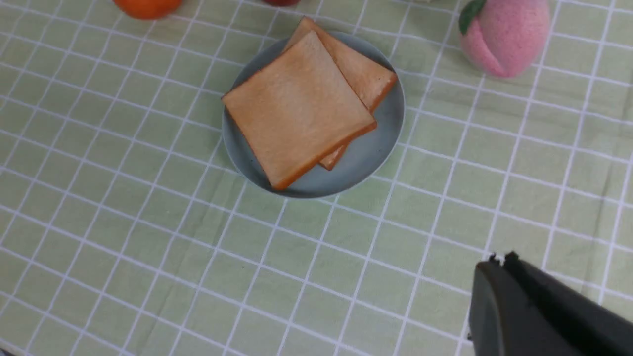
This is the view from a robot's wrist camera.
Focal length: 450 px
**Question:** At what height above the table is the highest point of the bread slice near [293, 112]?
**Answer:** 4.9 cm

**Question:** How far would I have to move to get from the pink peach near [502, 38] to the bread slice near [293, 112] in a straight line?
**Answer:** 19.4 cm

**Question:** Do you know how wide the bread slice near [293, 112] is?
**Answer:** 11.1 cm

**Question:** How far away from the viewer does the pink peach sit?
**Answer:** 38.3 cm

